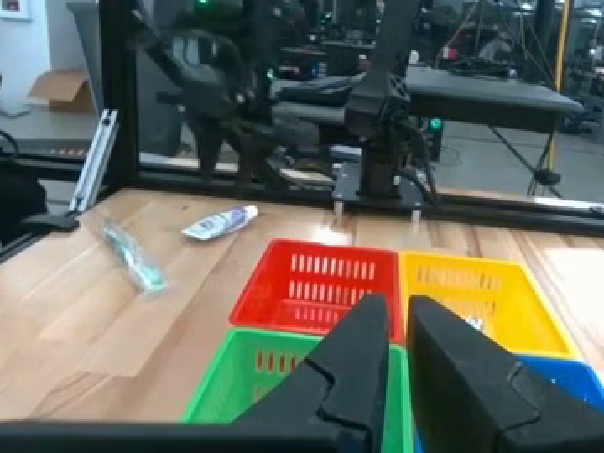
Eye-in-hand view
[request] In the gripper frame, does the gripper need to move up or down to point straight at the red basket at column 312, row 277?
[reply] down
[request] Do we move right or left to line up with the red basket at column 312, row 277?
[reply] left
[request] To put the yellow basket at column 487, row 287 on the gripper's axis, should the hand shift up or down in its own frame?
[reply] down
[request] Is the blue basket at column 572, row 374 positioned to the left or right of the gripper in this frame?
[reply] right
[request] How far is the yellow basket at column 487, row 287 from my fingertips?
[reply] roughly 39.6 cm
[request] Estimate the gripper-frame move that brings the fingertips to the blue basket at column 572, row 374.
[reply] right by 12.4 cm, down by 15.1 cm and forward by 18.7 cm
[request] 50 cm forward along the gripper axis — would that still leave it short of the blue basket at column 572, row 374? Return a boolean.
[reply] false
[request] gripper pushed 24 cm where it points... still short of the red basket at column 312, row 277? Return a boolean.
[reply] true
